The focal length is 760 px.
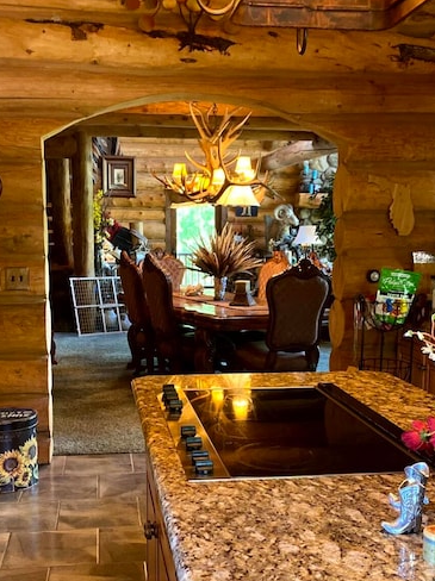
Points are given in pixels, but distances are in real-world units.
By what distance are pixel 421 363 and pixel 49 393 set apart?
2254 millimetres

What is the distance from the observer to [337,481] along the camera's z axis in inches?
64.3

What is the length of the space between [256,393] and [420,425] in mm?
1052

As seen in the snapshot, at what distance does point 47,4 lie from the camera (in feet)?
14.3

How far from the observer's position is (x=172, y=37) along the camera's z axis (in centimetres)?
450

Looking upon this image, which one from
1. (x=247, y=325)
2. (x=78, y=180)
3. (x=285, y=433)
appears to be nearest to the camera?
(x=285, y=433)

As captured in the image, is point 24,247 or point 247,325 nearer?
point 24,247

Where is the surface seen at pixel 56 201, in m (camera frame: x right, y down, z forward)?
(-2.20, -1.20, 10.48)

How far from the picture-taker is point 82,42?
4.42 meters

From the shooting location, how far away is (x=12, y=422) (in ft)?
13.3

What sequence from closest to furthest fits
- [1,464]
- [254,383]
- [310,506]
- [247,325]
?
[310,506] → [254,383] → [1,464] → [247,325]

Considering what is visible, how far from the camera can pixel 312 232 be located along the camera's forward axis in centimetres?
1121

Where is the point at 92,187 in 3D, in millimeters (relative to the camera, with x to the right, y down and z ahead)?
(-1723, -1402, 10580)

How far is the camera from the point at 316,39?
462 centimetres

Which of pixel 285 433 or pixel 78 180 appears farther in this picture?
pixel 78 180

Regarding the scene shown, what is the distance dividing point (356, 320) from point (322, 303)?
0.52 metres

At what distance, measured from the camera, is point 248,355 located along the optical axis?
570 cm

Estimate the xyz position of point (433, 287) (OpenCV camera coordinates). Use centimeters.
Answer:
(133, -1, 474)

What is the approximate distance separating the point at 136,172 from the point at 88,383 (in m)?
5.66

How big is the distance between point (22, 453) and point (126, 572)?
124 centimetres

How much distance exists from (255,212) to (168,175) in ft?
4.90

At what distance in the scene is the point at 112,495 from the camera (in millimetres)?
4113

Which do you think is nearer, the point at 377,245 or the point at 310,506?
the point at 310,506
